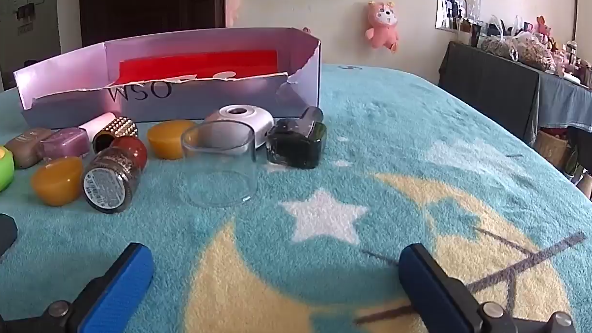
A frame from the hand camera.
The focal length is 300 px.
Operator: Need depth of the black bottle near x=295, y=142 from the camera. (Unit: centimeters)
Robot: 17.4 cm, roughly.
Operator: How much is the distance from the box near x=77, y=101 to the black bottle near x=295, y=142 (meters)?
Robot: Close to 0.199 m.
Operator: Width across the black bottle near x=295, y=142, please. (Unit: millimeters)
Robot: 33 mm
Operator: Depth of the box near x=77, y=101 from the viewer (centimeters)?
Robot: About 21.8 cm from the camera.
